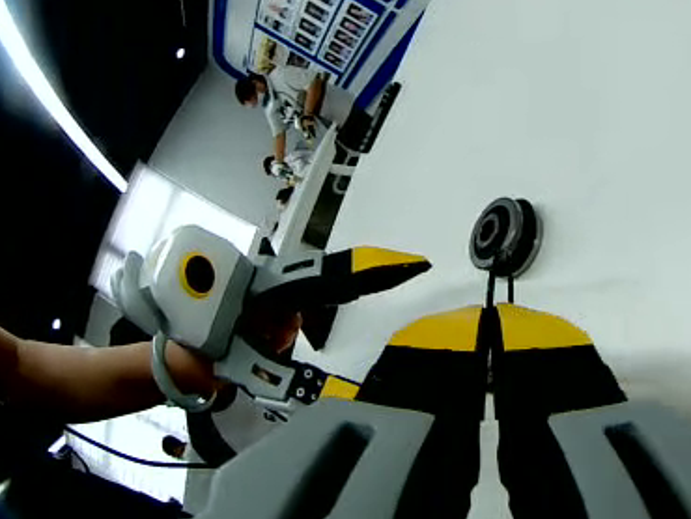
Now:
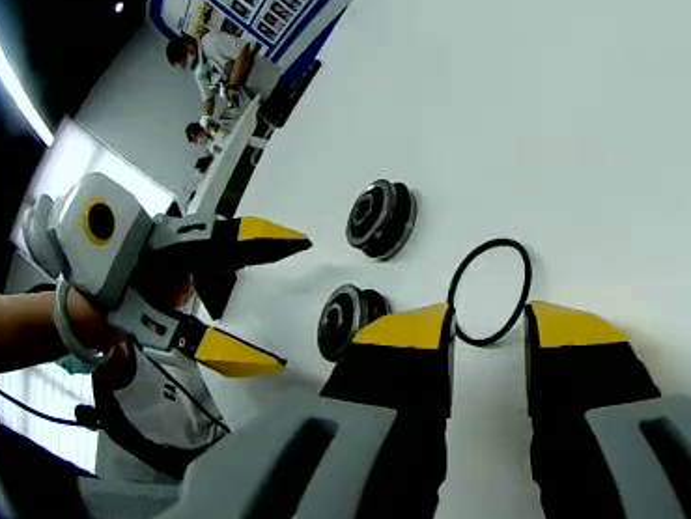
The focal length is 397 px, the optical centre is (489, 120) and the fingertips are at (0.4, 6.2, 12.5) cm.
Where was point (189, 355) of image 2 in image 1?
[308, 404]
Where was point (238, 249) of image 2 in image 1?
[351, 281]
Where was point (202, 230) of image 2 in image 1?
[310, 267]
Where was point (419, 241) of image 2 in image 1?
[548, 256]
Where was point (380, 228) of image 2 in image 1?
[509, 248]
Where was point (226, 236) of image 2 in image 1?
[339, 269]
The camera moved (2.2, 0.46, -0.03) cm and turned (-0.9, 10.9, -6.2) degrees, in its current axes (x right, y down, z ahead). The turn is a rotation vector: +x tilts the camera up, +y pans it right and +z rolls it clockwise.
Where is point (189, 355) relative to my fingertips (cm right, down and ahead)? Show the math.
In image 1: (308, 404)
Lens distortion: too large to triangulate
Depth by eye ≈ 13.7 cm
Right of the camera ≈ -16.0 cm
Down from the camera ≈ 12.5 cm
Offset = (right, down, depth) - fingertips = (-16.0, 12.5, 13.7) - (0.4, 6.2, 12.5) = (-16.4, 6.3, 1.2) cm
Is that point where the fingertips would close? no
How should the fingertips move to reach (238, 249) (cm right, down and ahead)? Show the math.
In image 1: (351, 281)
Lens distortion: too large to triangulate
Depth by eye ≈ 19.8 cm
Right of the camera ≈ -15.3 cm
Down from the camera ≈ 7.9 cm
Offset = (right, down, depth) - fingertips = (-15.3, 7.9, 19.8) - (0.4, 6.2, 12.5) = (-15.7, 1.7, 7.3) cm
Is that point where the fingertips would close? no
